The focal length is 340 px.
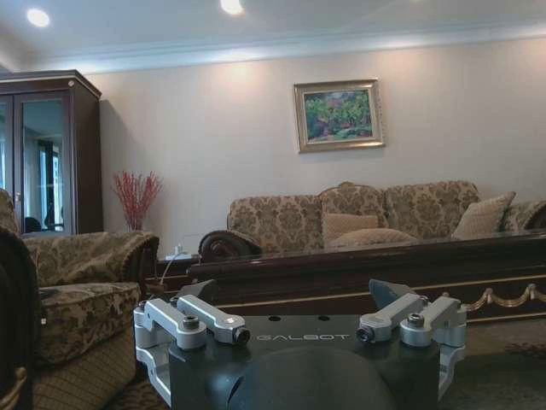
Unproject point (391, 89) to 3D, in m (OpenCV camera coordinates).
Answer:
(1.102, -1.133, 3.168)

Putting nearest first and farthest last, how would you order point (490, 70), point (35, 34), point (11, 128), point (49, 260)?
point (49, 260) < point (11, 128) < point (35, 34) < point (490, 70)

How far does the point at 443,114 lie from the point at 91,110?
3.208m

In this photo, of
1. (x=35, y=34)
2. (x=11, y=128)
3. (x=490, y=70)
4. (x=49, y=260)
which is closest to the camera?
(x=49, y=260)

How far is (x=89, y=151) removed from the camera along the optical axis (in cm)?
284.7

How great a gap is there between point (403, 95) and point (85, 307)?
313.0 centimetres

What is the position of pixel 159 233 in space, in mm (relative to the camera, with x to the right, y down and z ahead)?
(-1007, 214, 2922)

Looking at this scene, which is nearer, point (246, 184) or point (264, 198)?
point (264, 198)

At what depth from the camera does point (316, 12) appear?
292.2 centimetres

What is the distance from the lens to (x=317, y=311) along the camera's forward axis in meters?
0.823

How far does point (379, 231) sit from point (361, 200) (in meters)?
0.637

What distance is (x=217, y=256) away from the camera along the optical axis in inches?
80.26

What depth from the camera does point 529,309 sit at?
0.838 meters

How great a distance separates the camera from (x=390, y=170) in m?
3.070

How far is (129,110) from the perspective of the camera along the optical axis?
312.0cm

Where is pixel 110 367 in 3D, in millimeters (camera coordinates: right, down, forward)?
(-590, 570, 1195)

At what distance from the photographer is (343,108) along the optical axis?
123.17 inches

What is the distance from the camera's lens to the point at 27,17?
268.5 cm

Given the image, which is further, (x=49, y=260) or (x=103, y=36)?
(x=103, y=36)

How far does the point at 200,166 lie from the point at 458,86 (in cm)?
254.7

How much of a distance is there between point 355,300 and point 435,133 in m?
2.789

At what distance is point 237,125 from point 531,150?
2.735 meters
